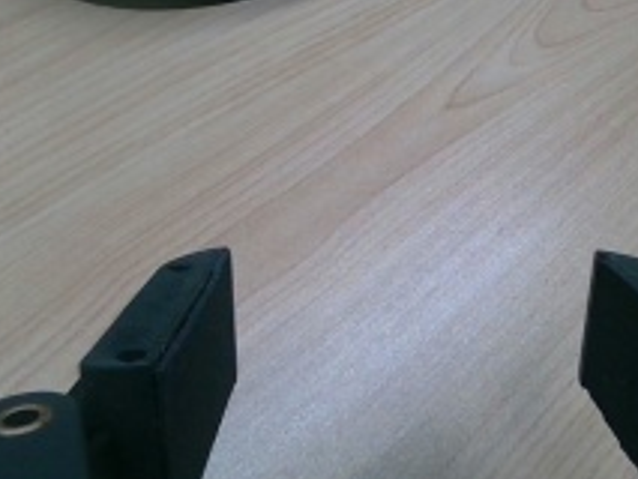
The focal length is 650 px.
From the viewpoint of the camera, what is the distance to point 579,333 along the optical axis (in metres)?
0.14

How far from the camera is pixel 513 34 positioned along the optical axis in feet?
0.73

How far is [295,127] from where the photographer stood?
0.649ft

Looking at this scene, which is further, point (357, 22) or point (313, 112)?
point (357, 22)

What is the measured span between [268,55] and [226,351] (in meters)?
0.15

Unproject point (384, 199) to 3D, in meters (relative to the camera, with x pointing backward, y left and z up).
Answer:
(-0.175, -0.018, 0.011)

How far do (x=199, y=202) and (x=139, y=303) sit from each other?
3.83 inches

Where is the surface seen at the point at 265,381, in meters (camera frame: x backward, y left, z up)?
(-0.141, 0.012, -0.031)

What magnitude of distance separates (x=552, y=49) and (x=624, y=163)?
5.7 cm

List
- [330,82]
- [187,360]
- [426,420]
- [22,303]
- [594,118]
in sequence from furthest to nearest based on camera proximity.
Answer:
[330,82]
[594,118]
[22,303]
[426,420]
[187,360]

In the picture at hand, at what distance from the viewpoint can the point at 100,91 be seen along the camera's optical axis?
0.715 ft

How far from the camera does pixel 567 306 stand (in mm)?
147

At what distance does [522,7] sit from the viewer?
0.764 feet

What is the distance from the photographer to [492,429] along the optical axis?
0.423 feet

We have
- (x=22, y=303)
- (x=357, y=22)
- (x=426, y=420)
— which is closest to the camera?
(x=426, y=420)

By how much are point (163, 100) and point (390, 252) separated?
97 millimetres

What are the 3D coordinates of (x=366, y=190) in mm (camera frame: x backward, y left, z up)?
(-178, -13, 13)

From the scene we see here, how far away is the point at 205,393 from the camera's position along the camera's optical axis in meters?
0.09

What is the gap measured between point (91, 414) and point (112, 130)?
0.487 feet

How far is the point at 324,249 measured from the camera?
0.16 meters

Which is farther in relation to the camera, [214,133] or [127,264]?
[214,133]

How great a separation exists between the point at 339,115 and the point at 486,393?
0.10 metres

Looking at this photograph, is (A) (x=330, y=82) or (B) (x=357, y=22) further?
(B) (x=357, y=22)
